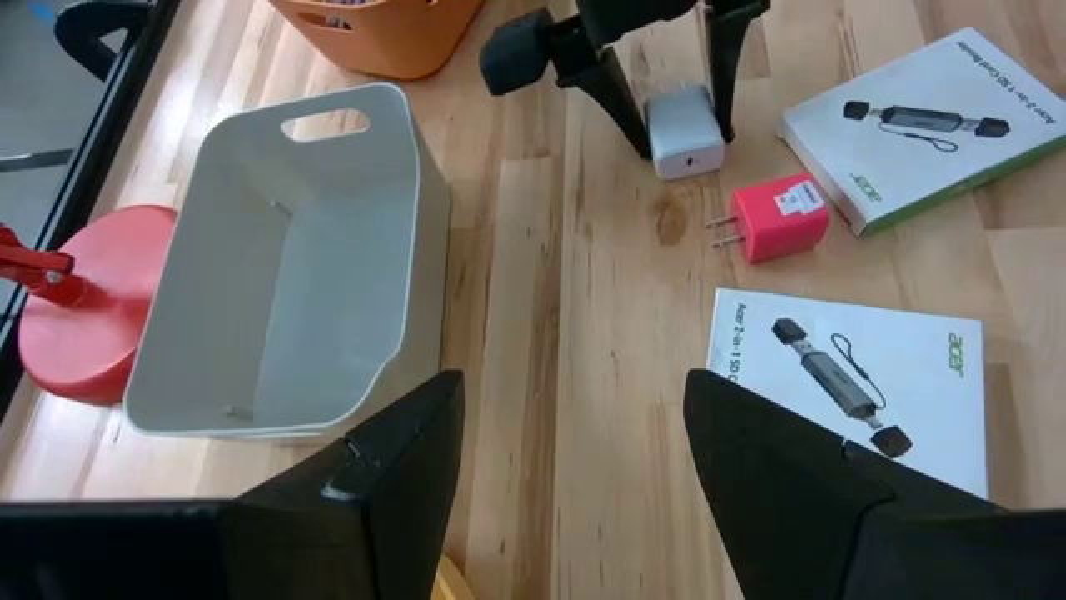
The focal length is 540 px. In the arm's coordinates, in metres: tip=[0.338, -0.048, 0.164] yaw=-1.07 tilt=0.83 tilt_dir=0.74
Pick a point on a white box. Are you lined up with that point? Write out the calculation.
White box: pixel (916, 350)
Spot straight below the gripper: (649, 495)
Offset right in the picture ≈ 0.129 m
Offset up in the picture ≈ 0.058 m
Picture right, in the arm's axes = (cos(yaw), sin(yaw)) = (cos(-1.07), sin(-1.07)) = (0.480, -0.877)
Picture up, in the arm's axes = (-sin(yaw), cos(yaw)) = (0.877, 0.480)
Move = offset right × picture right + offset up × picture up = 0.129 × (0.480, -0.877) + 0.058 × (0.877, 0.480) = (0.113, -0.085) m
Target = tip + move = (0.338, -0.048) + (0.113, -0.085) = (0.451, -0.133) m
Length of the move = √(0.113² + (-0.085)²) = 0.141 m
Lined up (within 0.02 m)? 0.141 ≥ 0.02, so no
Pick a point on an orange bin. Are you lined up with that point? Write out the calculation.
Orange bin: pixel (390, 39)
Spot straight below the gripper: (649, 495)
Offset right in the picture ≈ -0.148 m
Offset up in the picture ≈ 0.304 m
Picture right, in the arm's axes = (cos(yaw), sin(yaw)) = (cos(-1.07), sin(-1.07)) = (0.480, -0.877)
Picture up, in the arm's axes = (-sin(yaw), cos(yaw)) = (0.877, 0.480)
Move = offset right × picture right + offset up × picture up = -0.148 × (0.480, -0.877) + 0.304 × (0.877, 0.480) = (0.196, 0.276) m
Target = tip + move = (0.338, -0.048) + (0.196, 0.276) = (0.534, 0.228) m
Length of the move = √(0.196² + 0.276²) = 0.339 m
Lined up (within 0.02 m)? 0.339 ≥ 0.02, so no
